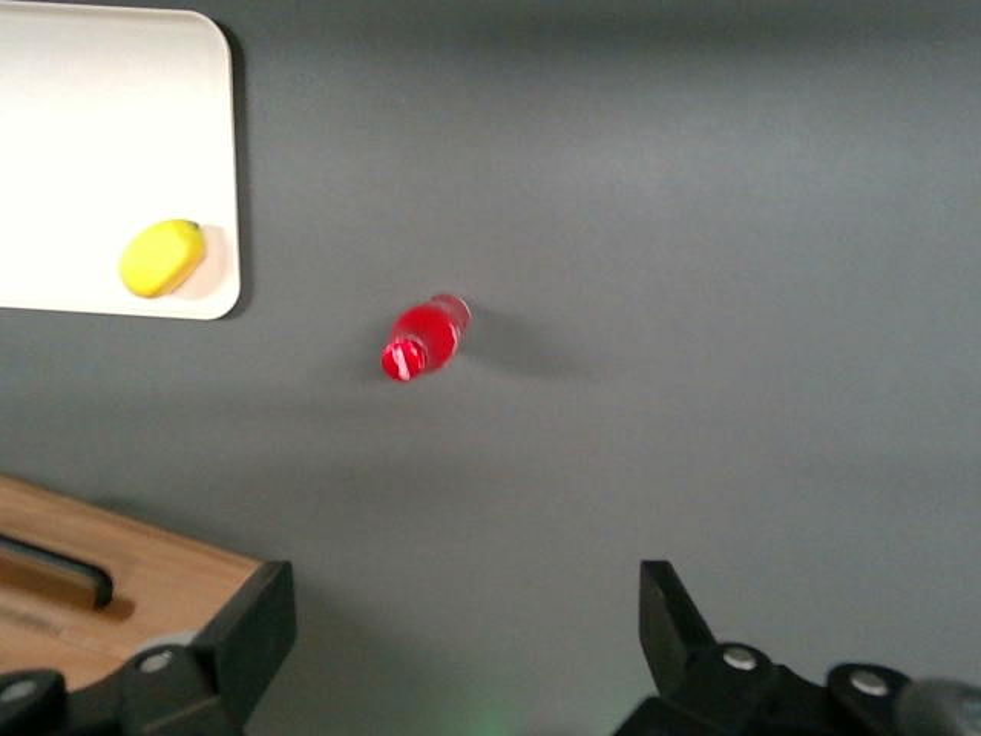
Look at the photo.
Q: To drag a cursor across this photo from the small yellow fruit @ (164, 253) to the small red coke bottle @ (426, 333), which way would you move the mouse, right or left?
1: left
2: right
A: 2
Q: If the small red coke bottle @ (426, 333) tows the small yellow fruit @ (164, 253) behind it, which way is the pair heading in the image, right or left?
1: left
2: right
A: 2
